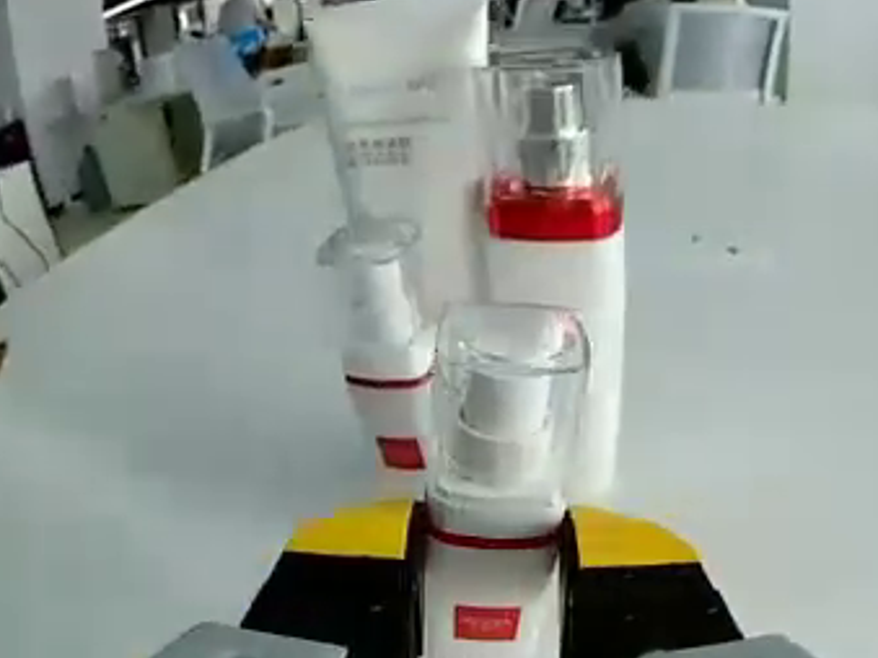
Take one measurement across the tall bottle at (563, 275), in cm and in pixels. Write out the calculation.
Physical size ≈ 3.9 cm
Edges: (485, 275), (625, 275)
Size in the image = 625 − 485 = 140 px
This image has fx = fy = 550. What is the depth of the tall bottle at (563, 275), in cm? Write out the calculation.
Distance = focal length × physical size ÷ size in the image = 550 × 3.9 ÷ 140 = 15.3 cm
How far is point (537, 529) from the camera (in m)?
0.093
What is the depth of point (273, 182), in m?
0.652
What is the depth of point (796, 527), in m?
0.171
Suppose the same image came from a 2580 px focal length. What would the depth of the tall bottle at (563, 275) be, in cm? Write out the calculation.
Distance = focal length × physical size ÷ size in the image = 2580 × 3.9 ÷ 140 = 71.9 cm
